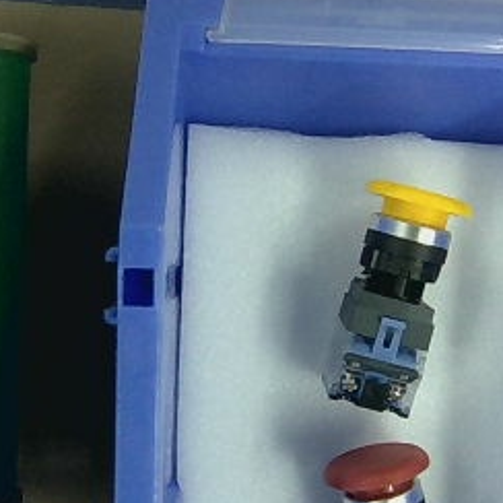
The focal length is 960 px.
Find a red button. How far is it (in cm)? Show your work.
Location: (384, 471)
Edges: (324, 478), (427, 465)
Apparent size = sqrt((427 - 324)**2 + (478 - 465)**2) = 104 px
True size ~ 3.7 cm
Depth = focal length * true size / apparent size = 960 * 3.7 / 104 = 34.2 cm
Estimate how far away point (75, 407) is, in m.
0.391
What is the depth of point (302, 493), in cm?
36.7
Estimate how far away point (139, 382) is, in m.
0.252
